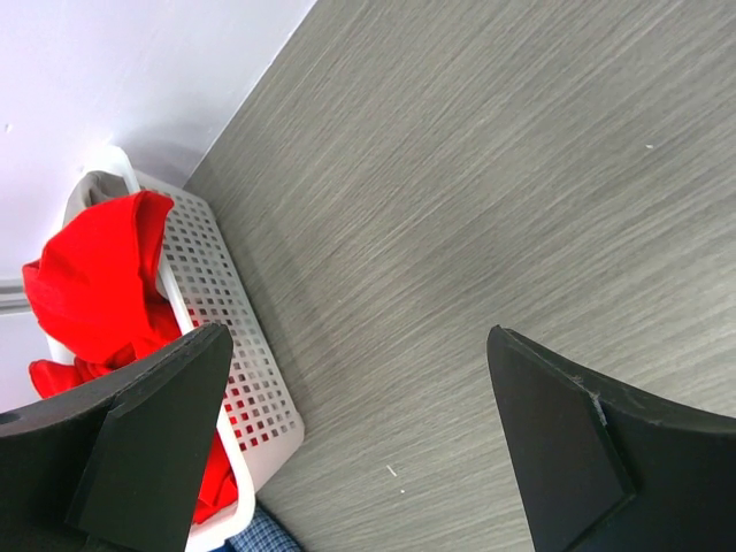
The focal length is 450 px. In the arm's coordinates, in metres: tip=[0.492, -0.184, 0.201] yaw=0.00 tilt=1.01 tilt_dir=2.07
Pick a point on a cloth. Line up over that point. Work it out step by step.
Cloth: pixel (96, 299)
Spot straight below the gripper: (528, 299)
Error right in the picture: about -0.271 m
Error up in the picture: about -0.004 m
Picture right, in the arm's axes = (cos(yaw), sin(yaw)) = (cos(0.00), sin(0.00)) = (1.000, 0.000)
Picture up, in the arm's axes = (-sin(yaw), cos(yaw)) = (0.000, 1.000)
Move = error right * picture right + error up * picture up = -0.271 * (1.000, 0.000) + (-0.004) * (0.000, 1.000) = (-0.271, -0.004) m
Goal = tip + move = (0.492, -0.184) + (-0.271, -0.004) = (0.221, -0.188) m
Length of the move = sqrt((-0.271)^2 + (-0.004)^2) = 0.271 m
Lined up before moving (within 0.02 m)? 0.271 >= 0.02, so no
